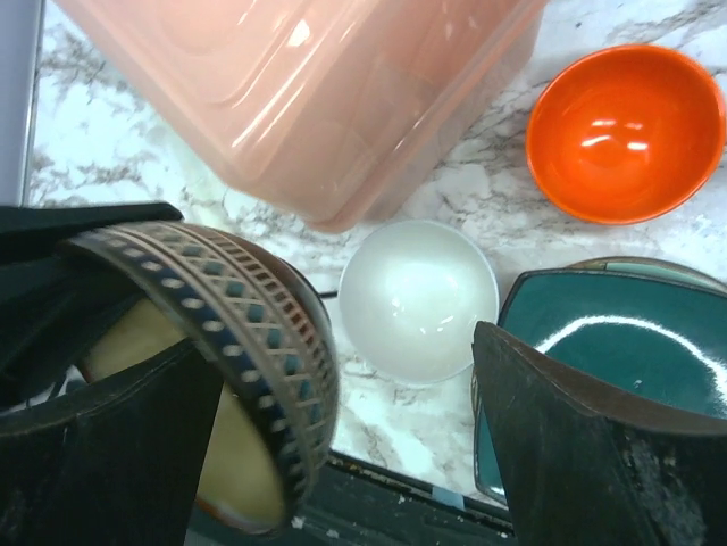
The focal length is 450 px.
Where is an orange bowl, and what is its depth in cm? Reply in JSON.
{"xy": [627, 127], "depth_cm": 29.9}
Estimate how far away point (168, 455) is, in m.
0.10
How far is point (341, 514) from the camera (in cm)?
41.5
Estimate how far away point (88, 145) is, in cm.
51.7
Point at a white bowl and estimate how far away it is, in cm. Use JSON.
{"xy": [417, 287], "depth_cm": 37.9}
